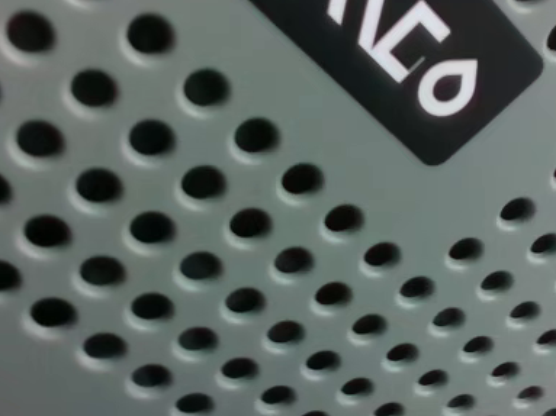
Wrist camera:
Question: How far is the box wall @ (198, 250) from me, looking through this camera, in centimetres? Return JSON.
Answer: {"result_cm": 13}

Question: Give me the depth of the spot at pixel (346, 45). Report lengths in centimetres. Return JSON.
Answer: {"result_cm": 12}

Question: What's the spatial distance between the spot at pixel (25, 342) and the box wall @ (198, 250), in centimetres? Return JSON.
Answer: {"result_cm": 3}

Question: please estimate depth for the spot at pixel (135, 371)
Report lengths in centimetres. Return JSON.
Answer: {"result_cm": 14}

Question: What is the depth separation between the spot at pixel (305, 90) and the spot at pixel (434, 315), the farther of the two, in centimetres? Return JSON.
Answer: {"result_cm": 3}

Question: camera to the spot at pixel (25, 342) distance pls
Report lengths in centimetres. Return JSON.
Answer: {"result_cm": 13}

